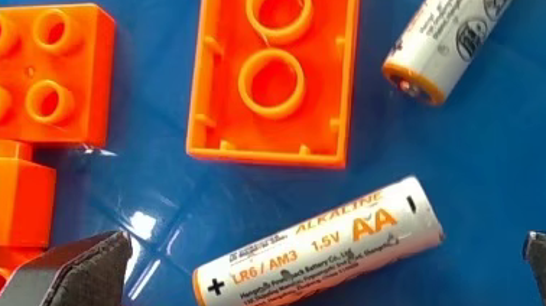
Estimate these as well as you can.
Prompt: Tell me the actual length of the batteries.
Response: 5.1 centimetres

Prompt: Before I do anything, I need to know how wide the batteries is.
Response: 1.4 centimetres

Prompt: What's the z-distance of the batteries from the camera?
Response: 11.4 centimetres

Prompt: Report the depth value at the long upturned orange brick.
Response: 11.9 centimetres

